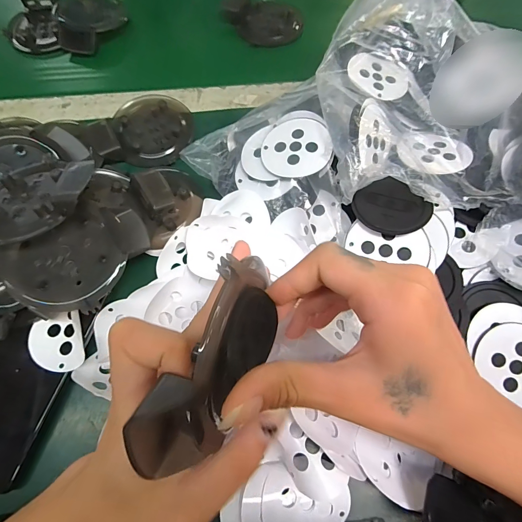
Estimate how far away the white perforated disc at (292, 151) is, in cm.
27.2
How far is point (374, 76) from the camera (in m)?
0.298
